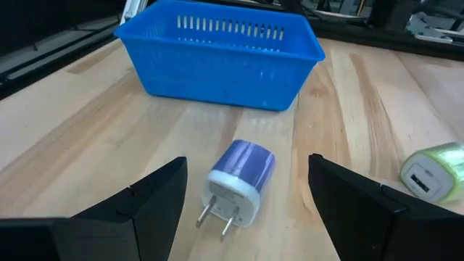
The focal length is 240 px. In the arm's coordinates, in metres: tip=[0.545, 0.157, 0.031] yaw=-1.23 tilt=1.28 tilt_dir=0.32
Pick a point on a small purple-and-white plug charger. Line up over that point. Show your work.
Small purple-and-white plug charger: pixel (235, 184)
Going straight down, the gripper lands at: (252, 179)
Offset right in the image ≈ -0.009 m
Offset up in the image ≈ -0.003 m
Image right, in the arm's axes = (cos(yaw), sin(yaw)) = (cos(-1.23), sin(-1.23)) = (0.334, -0.942)
Image up, in the arm's axes = (-sin(yaw), cos(yaw)) = (0.942, 0.334)
Move = offset right · image right + offset up · image up = -0.009 · (0.334, -0.942) + (-0.003) · (0.942, 0.334) = (-0.006, 0.007) m
Target = tip + move = (0.545, 0.157) + (-0.006, 0.007) = (0.539, 0.164) m
Length of the move = √((-0.006)² + 0.007²) = 0.009 m
Lined up before moving (within 0.02 m)? 0.009 < 0.02, so yes
